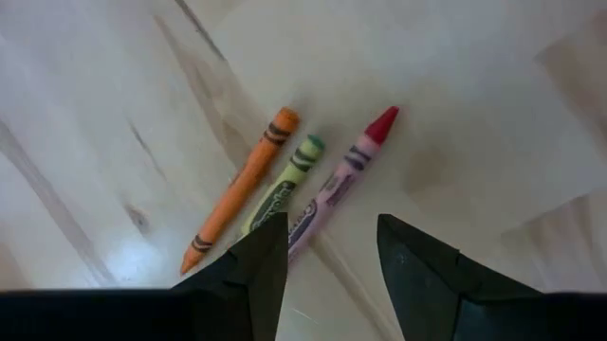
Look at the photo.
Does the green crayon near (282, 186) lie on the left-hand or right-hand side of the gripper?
Hmm, left.

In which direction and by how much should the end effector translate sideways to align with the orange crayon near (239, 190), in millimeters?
37 mm to the left, more or less.

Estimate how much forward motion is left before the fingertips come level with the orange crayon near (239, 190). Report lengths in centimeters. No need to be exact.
Close to 2 cm.

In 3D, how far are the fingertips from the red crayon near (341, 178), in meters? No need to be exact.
Roughly 0.02 m.

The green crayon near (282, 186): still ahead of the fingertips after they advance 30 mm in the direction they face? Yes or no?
no

